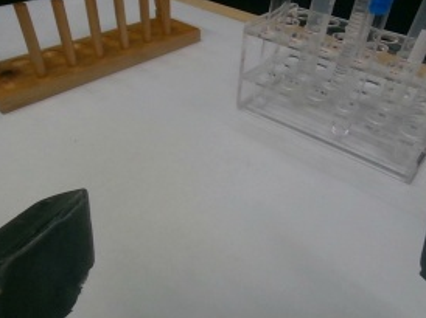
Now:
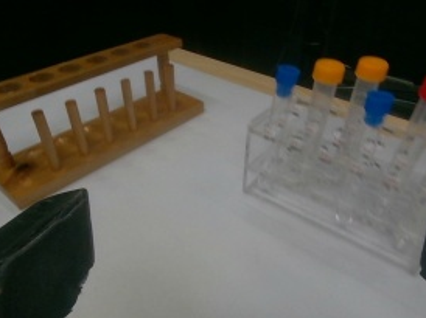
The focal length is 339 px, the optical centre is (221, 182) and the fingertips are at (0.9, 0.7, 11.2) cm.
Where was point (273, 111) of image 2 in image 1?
[271, 16]
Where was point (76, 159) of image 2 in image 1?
[64, 69]
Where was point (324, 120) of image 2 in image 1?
[325, 21]
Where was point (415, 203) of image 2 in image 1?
[419, 107]
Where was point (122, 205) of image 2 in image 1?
[110, 114]
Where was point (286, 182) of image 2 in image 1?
[283, 91]
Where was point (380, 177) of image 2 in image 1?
[381, 81]
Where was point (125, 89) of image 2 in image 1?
[117, 5]
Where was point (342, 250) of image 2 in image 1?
[338, 160]
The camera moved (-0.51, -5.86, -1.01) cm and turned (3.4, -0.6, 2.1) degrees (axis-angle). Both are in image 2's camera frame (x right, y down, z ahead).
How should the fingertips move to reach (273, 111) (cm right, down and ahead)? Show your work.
Match in image 1: (271, 16)
Lens distortion: small
Without the rotation = (271, 16) rotated by (-3.4, 0.6, -2.1) degrees = (268, 38)
Parallax in y = 38 - 111 = -73 px
Pixels from centre = 38 - 182 = -144 px
Depth = (focal length * move down - pixels from centre * move ahead) / parallax = (339 * (-5.86) - (-144) * (-1.01)) / (-73) = (-1986.54 - 145.44) / (-73) = -2131.98 / (-73) = 29.2 cm
Right of the camera = (x - centre x) * depth / focal length = (273 - 221) * 29.2 / 339 = 4.5 cm
Down from the camera = (y - centre y) * depth / focal length = (111 - 182) * 29.2 / 339 = -6.1 cm
Offset = (right, down, depth) - fingertips = (4.5, -6.1, 29.2) - (0.9, 0.7, 11.2) = (3.6, -6.8, 18.0) cm
If I closed now, would that point be between the fingertips? no
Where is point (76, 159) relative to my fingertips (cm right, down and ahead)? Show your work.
Match in image 1: (64, 69)
Lens distortion: small
Without the rotation = (64, 69) rotated by (-3.4, 0.6, -2.1) degrees = (67, 97)
Parallax in y = 97 - 159 = -62 px
Pixels from centre = 97 - 182 = -85 px
Depth = (focal length * move down - pixels from centre * move ahead) / parallax = (339 * (-5.86) - (-85) * (-1.01)) / (-62) = (-1986.54 - 85.85) / (-62) = -2072.39 / (-62) = 33.4 cm
Right of the camera = (x - centre x) * depth / focal length = (76 - 221) * 33.4 / 339 = -14.3 cm
Down from the camera = (y - centre y) * depth / focal length = (159 - 182) * 33.4 / 339 = -2.3 cm
Offset = (right, down, depth) - fingertips = (-14.3, -2.3, 33.4) - (0.9, 0.7, 11.2) = (-15.2, -3.0, 22.2) cm
If I closed now, would that point be between the fingertips? no
